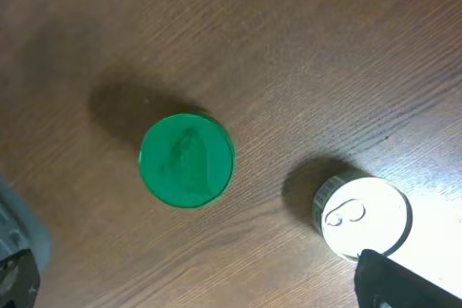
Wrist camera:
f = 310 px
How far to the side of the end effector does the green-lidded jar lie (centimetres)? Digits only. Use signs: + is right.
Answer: -0.9
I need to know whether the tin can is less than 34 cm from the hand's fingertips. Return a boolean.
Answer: True
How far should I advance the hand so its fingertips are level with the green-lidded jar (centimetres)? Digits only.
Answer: 11.6
